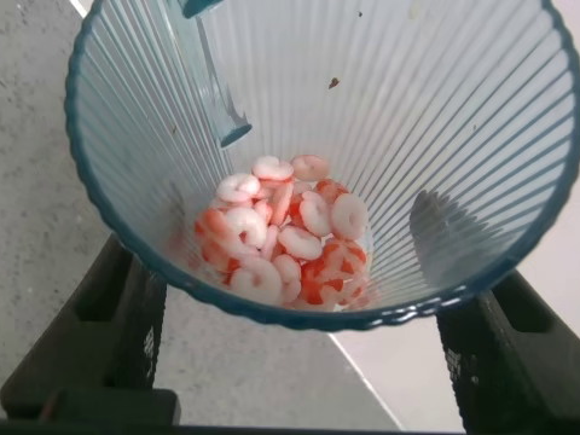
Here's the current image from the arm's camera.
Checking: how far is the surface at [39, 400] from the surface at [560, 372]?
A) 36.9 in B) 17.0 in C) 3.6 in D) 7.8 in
C)
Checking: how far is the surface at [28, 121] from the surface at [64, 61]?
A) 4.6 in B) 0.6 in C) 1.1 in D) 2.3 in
D)
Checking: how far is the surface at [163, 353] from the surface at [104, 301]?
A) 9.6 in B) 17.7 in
A)
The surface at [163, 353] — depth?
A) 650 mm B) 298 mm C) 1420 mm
B)
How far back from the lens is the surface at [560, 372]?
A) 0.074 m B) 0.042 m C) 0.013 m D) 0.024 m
A)
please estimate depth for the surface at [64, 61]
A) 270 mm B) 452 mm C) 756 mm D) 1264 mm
A)
